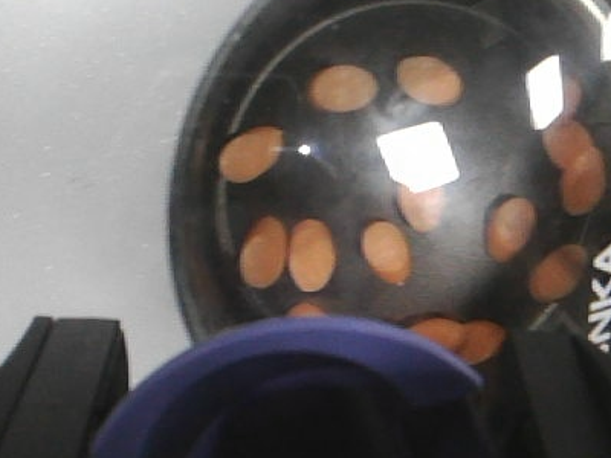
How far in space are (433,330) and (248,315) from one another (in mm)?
70

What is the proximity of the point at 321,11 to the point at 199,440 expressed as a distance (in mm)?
189

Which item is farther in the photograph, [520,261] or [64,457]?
[520,261]

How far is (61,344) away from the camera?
0.333ft

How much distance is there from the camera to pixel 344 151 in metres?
0.271

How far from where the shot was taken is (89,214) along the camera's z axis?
277mm

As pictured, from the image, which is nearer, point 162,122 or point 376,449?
point 376,449

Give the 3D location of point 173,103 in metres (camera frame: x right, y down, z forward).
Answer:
(-0.048, -0.046, 0.275)

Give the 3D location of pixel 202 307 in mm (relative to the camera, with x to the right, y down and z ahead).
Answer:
(-37, 28, 270)

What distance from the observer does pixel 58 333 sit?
0.341 feet

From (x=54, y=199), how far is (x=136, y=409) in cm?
20.0

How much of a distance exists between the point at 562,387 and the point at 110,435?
0.187 feet

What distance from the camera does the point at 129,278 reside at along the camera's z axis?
0.281 metres

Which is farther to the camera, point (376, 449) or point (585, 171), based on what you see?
point (585, 171)

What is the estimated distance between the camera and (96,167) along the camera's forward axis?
27.5 centimetres

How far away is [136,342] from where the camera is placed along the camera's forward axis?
0.933 ft

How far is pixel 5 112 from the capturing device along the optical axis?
0.884 feet

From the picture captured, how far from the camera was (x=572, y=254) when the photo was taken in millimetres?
276

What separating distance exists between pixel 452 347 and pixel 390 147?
0.079 meters

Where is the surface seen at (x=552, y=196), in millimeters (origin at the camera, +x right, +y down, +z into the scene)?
(90, -12, 275)

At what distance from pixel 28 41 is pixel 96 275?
0.087 meters
